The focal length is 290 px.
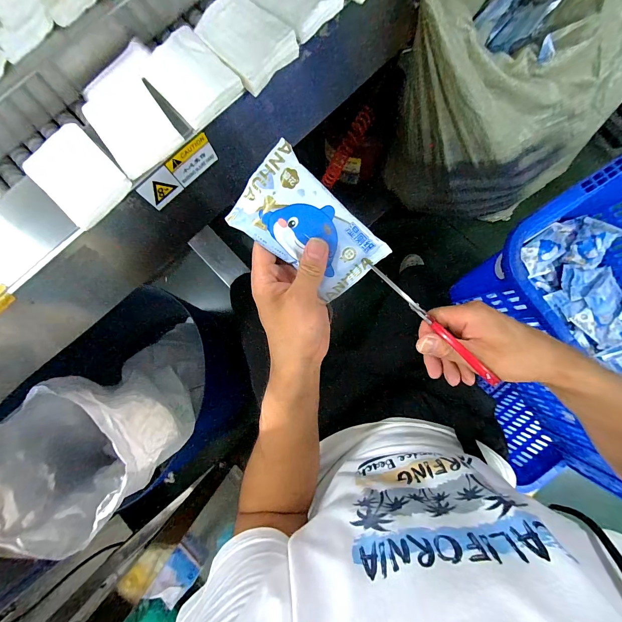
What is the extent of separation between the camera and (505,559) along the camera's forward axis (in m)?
0.200

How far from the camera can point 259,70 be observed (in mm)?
313

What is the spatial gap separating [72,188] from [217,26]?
0.235 m

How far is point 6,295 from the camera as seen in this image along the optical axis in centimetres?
31.0

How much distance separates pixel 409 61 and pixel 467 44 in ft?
0.306

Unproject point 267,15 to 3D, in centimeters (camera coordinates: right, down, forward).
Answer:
(-4.9, -32.7, 32.1)

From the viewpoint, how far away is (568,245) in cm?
79.9

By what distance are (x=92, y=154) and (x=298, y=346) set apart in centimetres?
30.2

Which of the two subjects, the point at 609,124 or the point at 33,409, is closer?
the point at 33,409

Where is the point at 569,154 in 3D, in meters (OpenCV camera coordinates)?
(0.644, -0.389, 0.723)

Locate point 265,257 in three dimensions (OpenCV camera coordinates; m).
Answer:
(-0.045, -0.053, 0.288)

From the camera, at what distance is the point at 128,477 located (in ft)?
1.579

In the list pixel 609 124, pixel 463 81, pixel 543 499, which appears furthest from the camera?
pixel 609 124

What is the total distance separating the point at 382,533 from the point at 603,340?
86.8 centimetres

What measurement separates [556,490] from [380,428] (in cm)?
79.9

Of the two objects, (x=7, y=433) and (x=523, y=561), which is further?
(x=7, y=433)

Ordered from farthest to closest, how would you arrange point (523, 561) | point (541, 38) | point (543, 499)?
point (543, 499) > point (541, 38) > point (523, 561)

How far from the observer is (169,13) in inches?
17.74

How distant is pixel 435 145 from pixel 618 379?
0.568m

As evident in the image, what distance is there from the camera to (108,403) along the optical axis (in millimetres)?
501

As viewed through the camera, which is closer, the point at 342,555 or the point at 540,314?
the point at 342,555

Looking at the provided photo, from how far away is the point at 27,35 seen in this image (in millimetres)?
340

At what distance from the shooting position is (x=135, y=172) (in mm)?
317
